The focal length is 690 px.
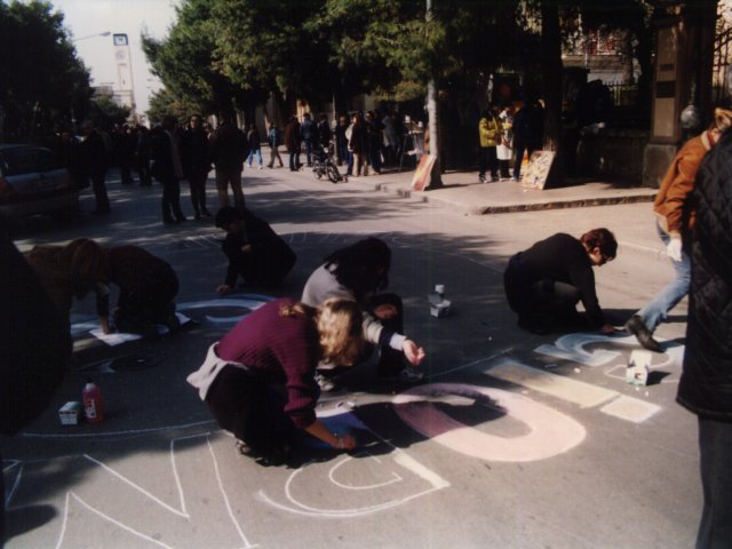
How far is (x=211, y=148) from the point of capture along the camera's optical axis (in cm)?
1221

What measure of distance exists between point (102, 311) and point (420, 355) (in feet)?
10.9

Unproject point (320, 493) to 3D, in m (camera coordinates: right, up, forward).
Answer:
(-0.23, -1.11, 3.52)

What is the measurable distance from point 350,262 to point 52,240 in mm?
8928

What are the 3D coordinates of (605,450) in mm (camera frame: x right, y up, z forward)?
(1320, -967, 3828)

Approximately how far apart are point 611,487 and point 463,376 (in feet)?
5.38

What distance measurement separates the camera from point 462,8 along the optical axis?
13516 millimetres

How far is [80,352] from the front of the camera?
580 centimetres

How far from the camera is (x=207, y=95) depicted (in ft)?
142

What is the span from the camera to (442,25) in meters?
13.8

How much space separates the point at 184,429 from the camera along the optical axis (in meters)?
4.31

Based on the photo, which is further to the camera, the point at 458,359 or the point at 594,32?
the point at 594,32

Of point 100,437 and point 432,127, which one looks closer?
point 100,437

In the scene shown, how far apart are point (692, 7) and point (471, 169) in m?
7.29

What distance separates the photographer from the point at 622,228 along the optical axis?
10.1m

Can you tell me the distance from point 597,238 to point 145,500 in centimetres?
369

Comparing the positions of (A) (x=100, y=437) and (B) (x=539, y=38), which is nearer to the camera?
(A) (x=100, y=437)

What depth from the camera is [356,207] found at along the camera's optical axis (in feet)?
44.9

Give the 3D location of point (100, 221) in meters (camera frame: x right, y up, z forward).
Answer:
(-5.15, 1.03, 13.46)

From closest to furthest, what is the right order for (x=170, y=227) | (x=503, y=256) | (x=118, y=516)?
(x=118, y=516) → (x=503, y=256) → (x=170, y=227)

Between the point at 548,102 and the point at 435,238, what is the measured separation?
19.1 ft

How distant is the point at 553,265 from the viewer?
5523 mm

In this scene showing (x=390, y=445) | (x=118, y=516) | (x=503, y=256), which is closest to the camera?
(x=118, y=516)
